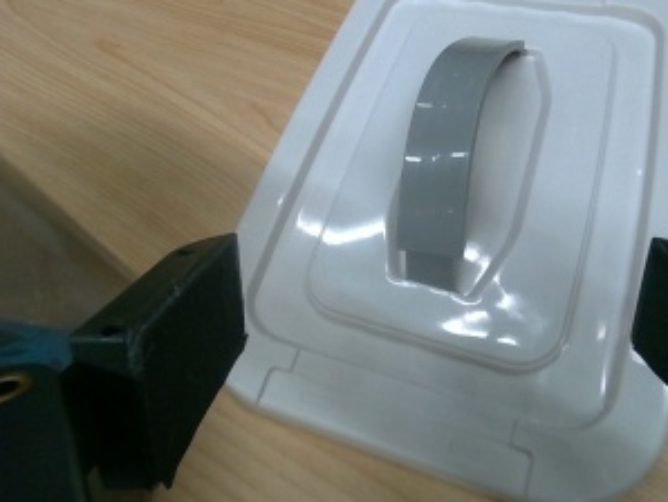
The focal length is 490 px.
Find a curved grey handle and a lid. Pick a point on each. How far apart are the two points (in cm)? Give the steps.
Curved grey handle: pixel (444, 122), depth ≈ 16.7 cm
Lid: pixel (471, 370), depth ≈ 17.6 cm
Gap across the image ≈ 8.8 cm
Depth gap = 17.6 − 16.7 = 0.9 cm
Straight-line distance = √(gap across the image² + depth gap²) = √(8.8² + 0.9²) = 8.8 cm
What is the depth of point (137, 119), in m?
0.250
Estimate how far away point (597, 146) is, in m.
0.209
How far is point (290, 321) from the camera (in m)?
0.189
